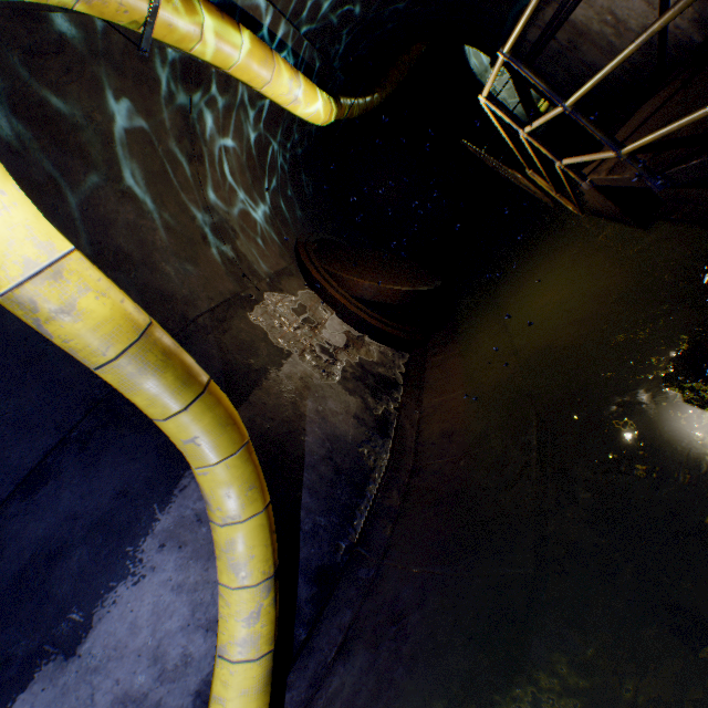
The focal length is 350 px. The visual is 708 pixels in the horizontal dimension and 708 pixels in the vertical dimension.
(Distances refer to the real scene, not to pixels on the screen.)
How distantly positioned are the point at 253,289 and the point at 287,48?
127 inches

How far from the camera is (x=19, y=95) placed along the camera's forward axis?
95.3 inches

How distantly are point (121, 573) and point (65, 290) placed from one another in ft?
7.54

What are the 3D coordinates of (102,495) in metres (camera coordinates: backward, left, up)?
(-2.77, 1.97, -1.10)

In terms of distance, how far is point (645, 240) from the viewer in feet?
11.3

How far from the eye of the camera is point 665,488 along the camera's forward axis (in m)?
2.01

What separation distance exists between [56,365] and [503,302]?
592 cm

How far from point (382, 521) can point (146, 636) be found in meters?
2.06

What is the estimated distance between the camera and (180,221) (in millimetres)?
3850

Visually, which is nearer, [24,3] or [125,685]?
[24,3]

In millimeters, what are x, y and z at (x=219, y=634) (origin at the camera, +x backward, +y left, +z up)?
(-2432, 923, -1926)

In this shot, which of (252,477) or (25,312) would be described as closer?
(25,312)

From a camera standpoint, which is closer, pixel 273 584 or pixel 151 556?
pixel 273 584

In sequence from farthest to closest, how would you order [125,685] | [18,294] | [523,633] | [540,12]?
[540,12], [125,685], [523,633], [18,294]

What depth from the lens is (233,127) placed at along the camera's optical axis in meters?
4.70

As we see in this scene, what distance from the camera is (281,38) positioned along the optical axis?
4457 millimetres

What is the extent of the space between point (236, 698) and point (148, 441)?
6.23ft

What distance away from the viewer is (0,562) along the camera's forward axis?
8.32 feet

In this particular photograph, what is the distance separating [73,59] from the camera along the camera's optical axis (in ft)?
8.62

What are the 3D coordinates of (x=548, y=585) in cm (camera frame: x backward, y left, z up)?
(-224, -123, -147)

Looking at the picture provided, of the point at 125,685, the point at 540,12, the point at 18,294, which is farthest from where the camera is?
the point at 540,12

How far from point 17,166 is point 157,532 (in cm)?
290

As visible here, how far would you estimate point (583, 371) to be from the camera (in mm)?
3221
